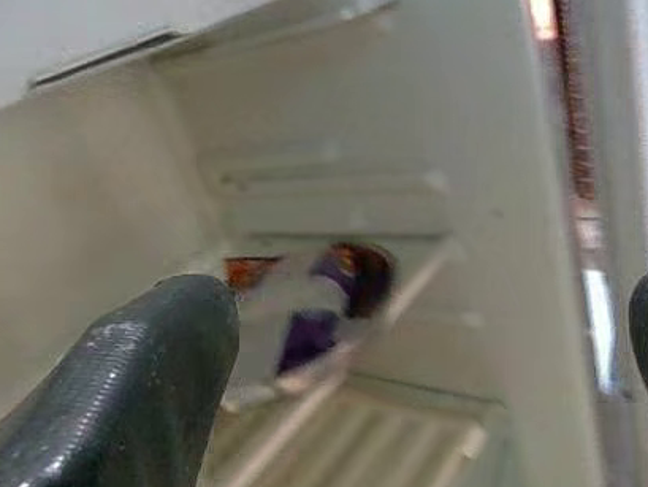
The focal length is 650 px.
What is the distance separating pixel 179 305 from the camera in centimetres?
8.7

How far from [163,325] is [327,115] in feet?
1.414

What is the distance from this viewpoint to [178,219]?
2.026ft

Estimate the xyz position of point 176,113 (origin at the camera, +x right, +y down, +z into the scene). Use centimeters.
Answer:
(-13.1, -11.5, 59.7)

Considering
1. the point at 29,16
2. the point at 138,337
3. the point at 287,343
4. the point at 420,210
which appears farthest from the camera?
the point at 420,210

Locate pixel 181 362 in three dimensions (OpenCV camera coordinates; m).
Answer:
(-0.018, 0.015, 0.082)

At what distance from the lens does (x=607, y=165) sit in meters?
0.388

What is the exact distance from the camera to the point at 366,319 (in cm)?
39.2

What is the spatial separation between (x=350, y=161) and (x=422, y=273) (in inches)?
4.25

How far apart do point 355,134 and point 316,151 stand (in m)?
0.046

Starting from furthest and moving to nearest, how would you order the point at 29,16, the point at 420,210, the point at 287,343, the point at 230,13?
1. the point at 420,210
2. the point at 287,343
3. the point at 230,13
4. the point at 29,16

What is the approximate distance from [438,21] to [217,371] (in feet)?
1.170

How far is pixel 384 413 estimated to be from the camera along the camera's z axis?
1.889ft

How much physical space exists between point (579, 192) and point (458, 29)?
133mm

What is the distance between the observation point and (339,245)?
1.544 ft

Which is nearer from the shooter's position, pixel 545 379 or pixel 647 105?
pixel 647 105

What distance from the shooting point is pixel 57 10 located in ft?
0.852

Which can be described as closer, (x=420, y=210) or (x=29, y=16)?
(x=29, y=16)

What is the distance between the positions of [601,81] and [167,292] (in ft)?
1.125

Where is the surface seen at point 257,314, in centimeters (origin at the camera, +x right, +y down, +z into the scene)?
(-4.2, 4.6, 41.5)

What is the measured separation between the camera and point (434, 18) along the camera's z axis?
0.404 metres

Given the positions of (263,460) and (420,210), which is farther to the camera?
(420,210)

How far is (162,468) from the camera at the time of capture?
0.076 metres
